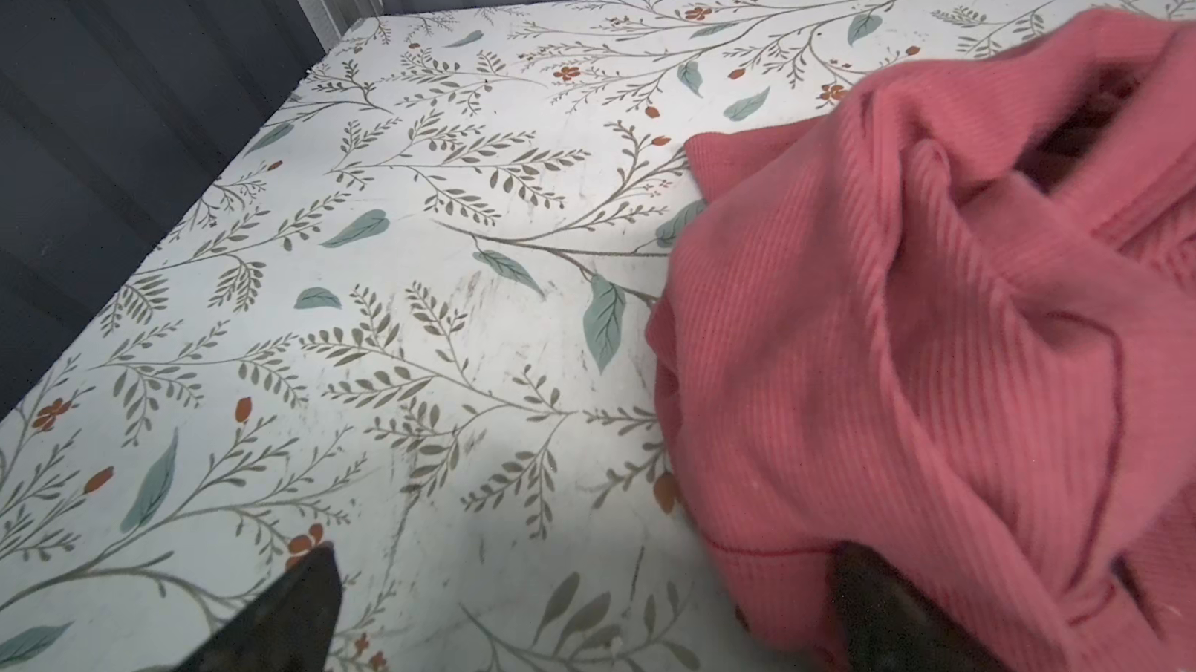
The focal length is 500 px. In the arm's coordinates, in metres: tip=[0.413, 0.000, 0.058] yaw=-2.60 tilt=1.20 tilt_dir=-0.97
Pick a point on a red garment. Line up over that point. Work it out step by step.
Red garment: at (975, 373)
Spot straight below the gripper: (610, 626)
Offset right in the picture: about 0.066 m
Offset up in the picture: about 0.017 m
Picture right, in the arm's axes = (cos(yaw), sin(yaw)) = (cos(-2.60), sin(-2.60)) = (-0.857, -0.516)
Picture up, in the arm's axes = (-sin(yaw), cos(yaw)) = (0.516, -0.857)
Move = offset right * picture right + offset up * picture up = 0.066 * (-0.857, -0.516) + 0.017 * (0.516, -0.857) = (-0.048, -0.049) m
Goal = tip + move = (0.413, 0.000) + (-0.048, -0.049) = (0.365, -0.049) m
Distance to move = sqrt((-0.048)^2 + (-0.049)^2) = 0.069 m
Lined up before the move (within 0.02 m)? 0.069 >= 0.02, so no
